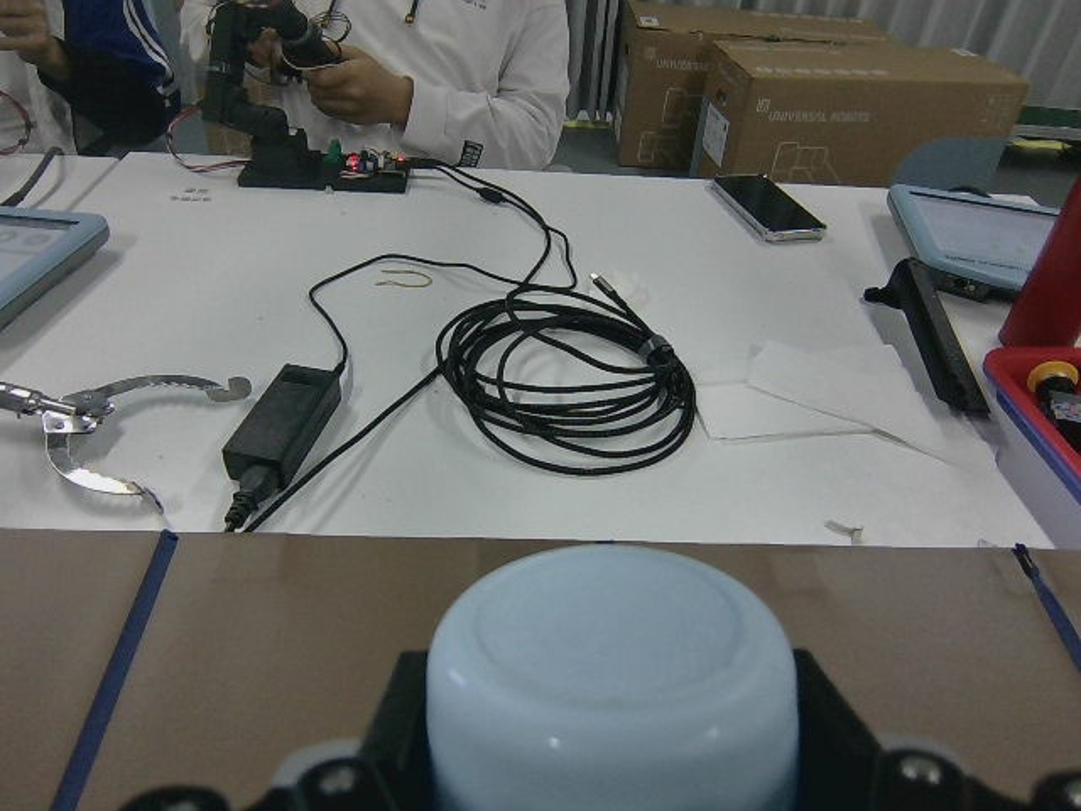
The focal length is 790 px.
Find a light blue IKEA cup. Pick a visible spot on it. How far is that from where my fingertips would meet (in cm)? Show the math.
Where the fingertips would meet: at (601, 688), depth ~ 16.0 cm
Light blue IKEA cup: at (605, 676), depth ~ 11.2 cm
Forward = object depth - fingertip depth = 11.2 - 16.0 = -4.8 cm
Right of the fingertips ~ -0.3 cm
Down from the fingertips ~ -1.9 cm
Total distance = sqrt(forward**2 + right**2 + down**2) = sqrt((-4.8)**2 + (-0.3)**2 + (-1.9)**2) = 5.2 cm
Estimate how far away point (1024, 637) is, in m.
0.410
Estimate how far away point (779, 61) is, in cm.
240.3
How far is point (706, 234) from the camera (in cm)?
91.3
